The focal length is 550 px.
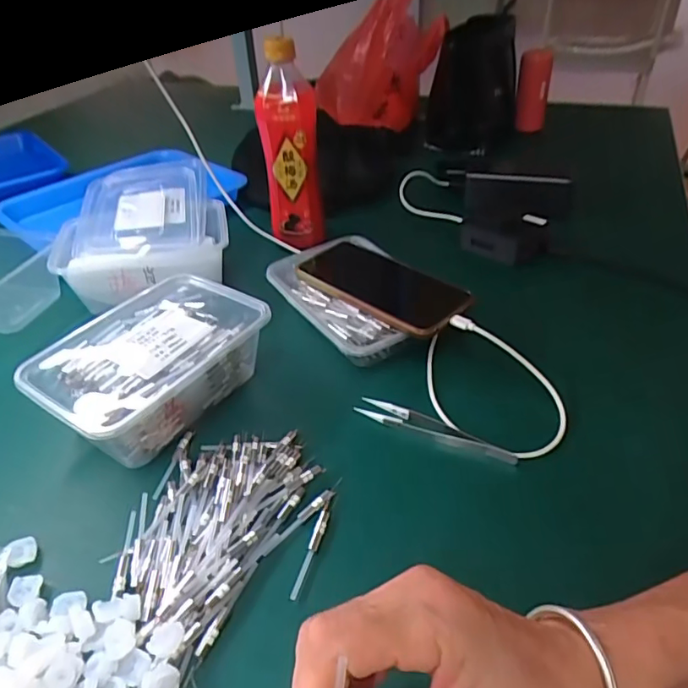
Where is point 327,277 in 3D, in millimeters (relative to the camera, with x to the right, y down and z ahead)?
(-16, -63, 525)

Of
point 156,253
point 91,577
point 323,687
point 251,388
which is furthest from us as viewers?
point 156,253

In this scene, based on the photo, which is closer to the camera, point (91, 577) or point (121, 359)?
point (91, 577)

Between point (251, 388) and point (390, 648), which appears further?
point (251, 388)

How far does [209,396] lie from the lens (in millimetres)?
441

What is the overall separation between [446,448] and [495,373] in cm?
9.1

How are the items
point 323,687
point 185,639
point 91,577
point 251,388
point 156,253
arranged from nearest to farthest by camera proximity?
1. point 323,687
2. point 185,639
3. point 91,577
4. point 251,388
5. point 156,253

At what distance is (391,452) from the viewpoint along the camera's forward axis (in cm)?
41.0

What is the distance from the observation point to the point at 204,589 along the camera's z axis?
319 mm

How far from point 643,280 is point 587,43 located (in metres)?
2.095

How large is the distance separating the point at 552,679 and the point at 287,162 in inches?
20.83

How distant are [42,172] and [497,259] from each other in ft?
2.302

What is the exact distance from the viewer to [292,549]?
13.75 inches

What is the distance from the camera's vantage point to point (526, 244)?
0.617 metres

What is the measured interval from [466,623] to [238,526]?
0.199 metres

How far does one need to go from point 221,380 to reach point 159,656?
0.664ft

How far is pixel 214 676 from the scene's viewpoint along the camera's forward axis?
292mm

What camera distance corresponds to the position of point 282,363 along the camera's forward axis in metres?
0.491

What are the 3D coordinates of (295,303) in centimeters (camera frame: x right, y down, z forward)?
(-4.7, -3.9, 52.6)

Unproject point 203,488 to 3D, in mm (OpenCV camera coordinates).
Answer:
(-96, 98, 375)

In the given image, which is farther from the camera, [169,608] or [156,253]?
[156,253]

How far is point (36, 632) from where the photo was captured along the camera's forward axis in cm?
30.4

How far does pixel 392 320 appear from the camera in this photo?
1.550 ft
